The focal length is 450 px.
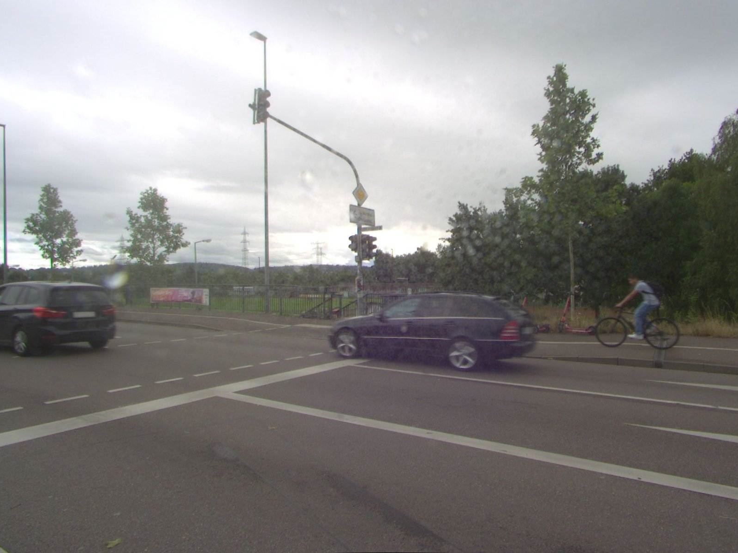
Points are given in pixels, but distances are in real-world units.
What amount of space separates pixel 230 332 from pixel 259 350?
186 inches

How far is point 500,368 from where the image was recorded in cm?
862

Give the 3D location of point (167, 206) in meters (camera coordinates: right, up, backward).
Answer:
(-12.08, 4.06, -27.86)

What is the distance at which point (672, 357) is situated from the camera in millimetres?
9007

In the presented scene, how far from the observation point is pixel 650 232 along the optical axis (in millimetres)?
38232

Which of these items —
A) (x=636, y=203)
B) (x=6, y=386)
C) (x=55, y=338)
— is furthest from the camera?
(x=636, y=203)

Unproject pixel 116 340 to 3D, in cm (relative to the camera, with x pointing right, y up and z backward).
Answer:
(-609, -150, -1120)

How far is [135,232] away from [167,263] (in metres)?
2.60

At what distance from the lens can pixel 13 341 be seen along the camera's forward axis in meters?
10.5

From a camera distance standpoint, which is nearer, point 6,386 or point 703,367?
point 6,386

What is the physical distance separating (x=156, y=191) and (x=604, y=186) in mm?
33696

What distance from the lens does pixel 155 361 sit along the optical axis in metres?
9.37

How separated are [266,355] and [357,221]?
23.1ft

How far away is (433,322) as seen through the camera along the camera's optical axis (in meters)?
8.65

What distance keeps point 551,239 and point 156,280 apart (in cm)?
2926

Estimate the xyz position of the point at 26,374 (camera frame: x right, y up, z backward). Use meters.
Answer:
(-5.89, -1.62, -8.03)

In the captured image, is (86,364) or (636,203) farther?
(636,203)

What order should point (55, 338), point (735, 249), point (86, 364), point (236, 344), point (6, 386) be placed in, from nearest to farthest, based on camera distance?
point (6, 386)
point (86, 364)
point (55, 338)
point (236, 344)
point (735, 249)

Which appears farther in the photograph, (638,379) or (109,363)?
(109,363)

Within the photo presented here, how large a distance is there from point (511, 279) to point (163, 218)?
1084 inches

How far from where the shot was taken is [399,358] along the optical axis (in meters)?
9.89

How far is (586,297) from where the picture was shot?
36197mm

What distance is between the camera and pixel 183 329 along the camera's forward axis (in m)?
16.1
